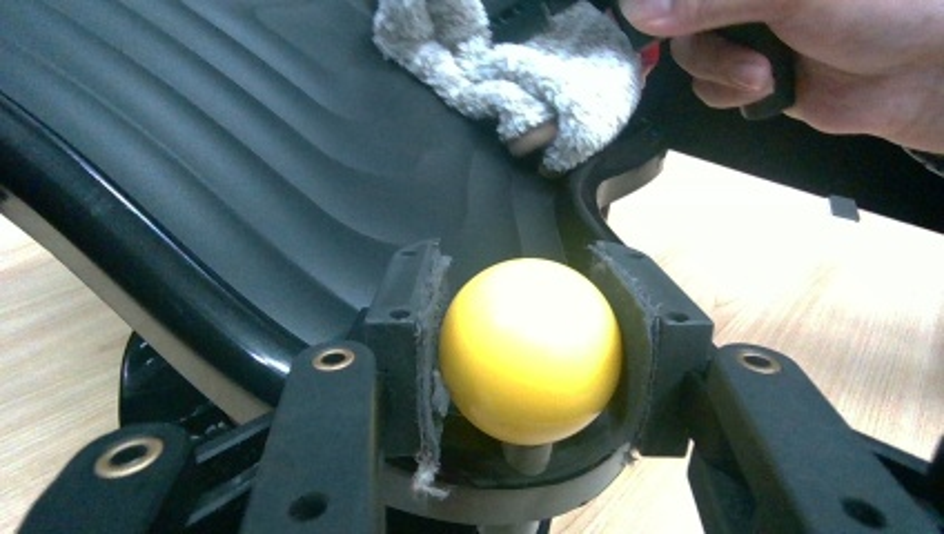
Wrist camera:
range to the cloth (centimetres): 19.2
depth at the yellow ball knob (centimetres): 7.9
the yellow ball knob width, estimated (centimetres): 3.2
